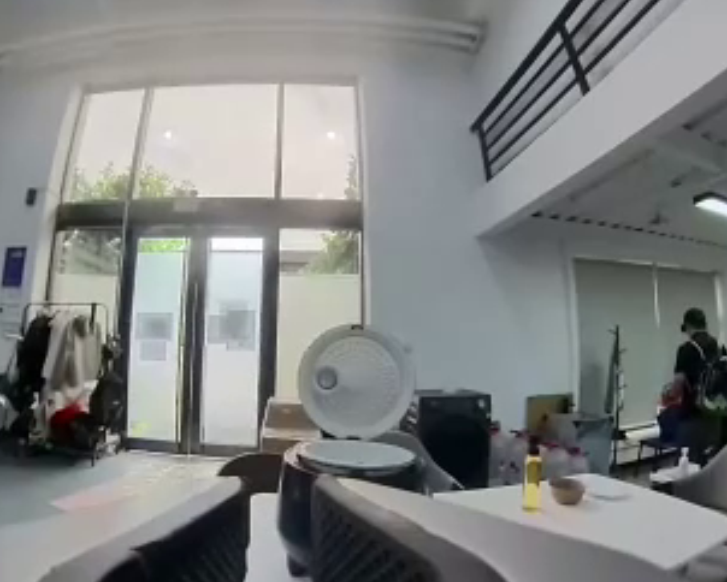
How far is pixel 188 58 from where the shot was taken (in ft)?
15.924

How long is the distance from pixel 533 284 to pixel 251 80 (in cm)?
523.3

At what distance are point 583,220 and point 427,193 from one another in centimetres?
251.5

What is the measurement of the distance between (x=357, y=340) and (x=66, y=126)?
6.242 meters

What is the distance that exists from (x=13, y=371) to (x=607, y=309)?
8.780 metres

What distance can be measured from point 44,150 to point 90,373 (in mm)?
3638

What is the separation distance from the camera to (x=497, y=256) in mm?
5173

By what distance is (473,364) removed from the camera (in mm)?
4853

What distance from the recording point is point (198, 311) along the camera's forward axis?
4.551m

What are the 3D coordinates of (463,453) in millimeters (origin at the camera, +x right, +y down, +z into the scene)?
(1010, 1547, 3426)

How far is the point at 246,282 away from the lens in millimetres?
4772

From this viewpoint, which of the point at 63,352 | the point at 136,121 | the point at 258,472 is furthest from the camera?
the point at 136,121

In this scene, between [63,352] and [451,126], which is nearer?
[63,352]

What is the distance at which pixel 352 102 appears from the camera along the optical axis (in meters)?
5.520

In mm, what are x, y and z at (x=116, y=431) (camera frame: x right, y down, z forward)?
(-3235, 1929, 3965)

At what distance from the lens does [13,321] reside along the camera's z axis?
363.3 centimetres

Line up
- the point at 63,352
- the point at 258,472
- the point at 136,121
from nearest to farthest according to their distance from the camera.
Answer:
the point at 258,472
the point at 63,352
the point at 136,121

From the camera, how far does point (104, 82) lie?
4.611 meters

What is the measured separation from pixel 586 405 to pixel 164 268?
647.7 cm

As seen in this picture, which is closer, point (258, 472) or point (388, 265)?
point (258, 472)

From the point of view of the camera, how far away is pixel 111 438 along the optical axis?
383.0cm

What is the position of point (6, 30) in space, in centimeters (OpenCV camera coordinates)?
(-544.4, -446.6, 339.6)

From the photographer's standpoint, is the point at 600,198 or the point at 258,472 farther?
the point at 600,198
